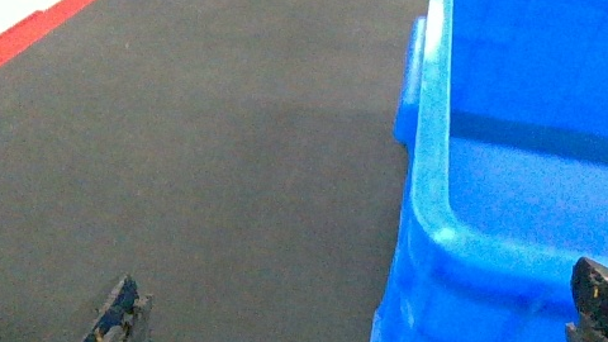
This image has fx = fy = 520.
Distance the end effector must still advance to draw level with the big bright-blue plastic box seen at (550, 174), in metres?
Approximately 0.312 metres.

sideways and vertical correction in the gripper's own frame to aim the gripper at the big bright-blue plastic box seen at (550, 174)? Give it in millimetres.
207 millimetres to the right and 161 millimetres down.

